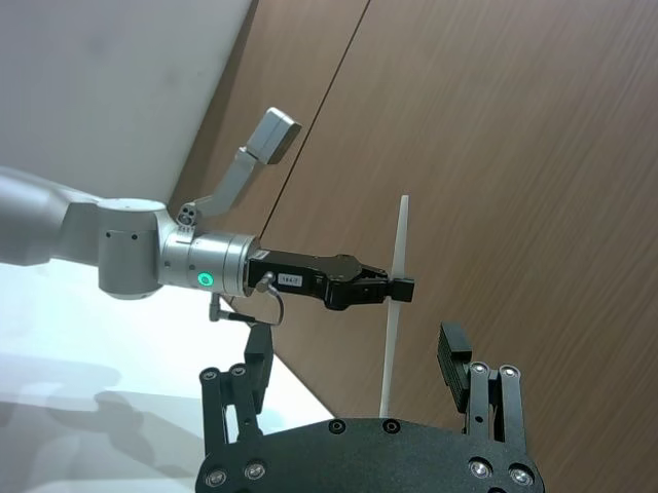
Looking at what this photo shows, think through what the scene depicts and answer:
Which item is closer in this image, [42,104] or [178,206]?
[42,104]

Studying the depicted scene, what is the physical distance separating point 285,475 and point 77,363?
47.2 centimetres

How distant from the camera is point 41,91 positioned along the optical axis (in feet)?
2.504

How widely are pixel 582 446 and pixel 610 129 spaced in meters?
0.337

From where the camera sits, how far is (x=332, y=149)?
0.696 m

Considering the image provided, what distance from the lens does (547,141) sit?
1.564ft

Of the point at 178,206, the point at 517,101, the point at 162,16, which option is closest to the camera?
the point at 517,101

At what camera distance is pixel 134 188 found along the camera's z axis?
958 millimetres

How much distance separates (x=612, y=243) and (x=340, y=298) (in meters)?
0.306

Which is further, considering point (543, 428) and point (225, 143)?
point (225, 143)

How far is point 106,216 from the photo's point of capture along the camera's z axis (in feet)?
1.105

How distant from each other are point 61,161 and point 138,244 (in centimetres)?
65.5

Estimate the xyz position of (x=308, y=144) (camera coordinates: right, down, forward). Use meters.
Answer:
(-0.040, -0.186, 0.736)

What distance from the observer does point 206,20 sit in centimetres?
88.4

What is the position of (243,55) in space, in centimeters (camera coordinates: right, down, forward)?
(-19.9, -43.3, 91.2)

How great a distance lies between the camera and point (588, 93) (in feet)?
1.494

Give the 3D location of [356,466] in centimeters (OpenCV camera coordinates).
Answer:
(0.7, 5.9, 10.7)

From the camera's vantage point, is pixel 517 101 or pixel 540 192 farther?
pixel 517 101

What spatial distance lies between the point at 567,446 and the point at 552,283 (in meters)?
0.170

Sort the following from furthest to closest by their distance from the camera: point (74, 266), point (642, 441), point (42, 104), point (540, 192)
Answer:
point (42, 104), point (74, 266), point (540, 192), point (642, 441)

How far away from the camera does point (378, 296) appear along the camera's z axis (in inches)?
13.48

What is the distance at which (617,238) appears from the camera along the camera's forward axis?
41.8 centimetres

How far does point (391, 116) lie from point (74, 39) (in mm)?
623
